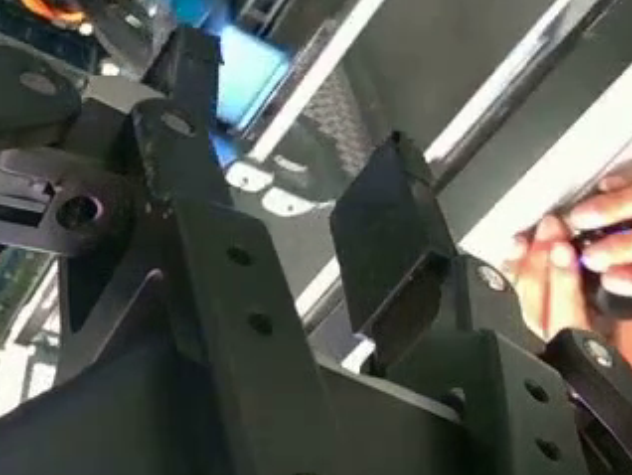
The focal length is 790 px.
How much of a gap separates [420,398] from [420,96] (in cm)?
21.2

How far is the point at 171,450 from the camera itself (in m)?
0.071

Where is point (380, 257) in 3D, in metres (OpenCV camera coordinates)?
(0.011, 0.003, 0.136)

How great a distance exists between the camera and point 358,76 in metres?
0.340

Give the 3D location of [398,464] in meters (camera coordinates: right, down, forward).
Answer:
(0.008, 0.023, 0.083)

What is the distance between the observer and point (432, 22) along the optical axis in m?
0.305

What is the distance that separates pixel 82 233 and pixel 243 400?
44 millimetres

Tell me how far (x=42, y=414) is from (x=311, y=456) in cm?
2.3

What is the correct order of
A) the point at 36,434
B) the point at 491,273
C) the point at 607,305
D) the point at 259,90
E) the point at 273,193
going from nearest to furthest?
the point at 36,434, the point at 491,273, the point at 259,90, the point at 273,193, the point at 607,305

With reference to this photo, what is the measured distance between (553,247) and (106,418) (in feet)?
1.449

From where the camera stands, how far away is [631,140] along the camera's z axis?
18.35 inches

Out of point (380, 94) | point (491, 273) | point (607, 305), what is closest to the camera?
point (491, 273)

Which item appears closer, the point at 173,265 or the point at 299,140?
the point at 173,265

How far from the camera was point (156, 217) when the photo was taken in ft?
0.301

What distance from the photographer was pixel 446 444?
9.0cm

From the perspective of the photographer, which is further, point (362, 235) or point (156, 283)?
point (362, 235)

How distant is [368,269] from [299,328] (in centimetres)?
5.7

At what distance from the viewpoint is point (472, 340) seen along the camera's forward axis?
0.346 feet

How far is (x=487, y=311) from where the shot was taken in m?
0.116

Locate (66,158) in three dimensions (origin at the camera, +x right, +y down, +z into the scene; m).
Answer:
(-0.032, -0.010, 0.097)

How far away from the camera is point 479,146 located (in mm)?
228

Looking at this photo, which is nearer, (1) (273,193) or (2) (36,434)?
(2) (36,434)

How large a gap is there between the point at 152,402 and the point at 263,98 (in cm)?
15.9
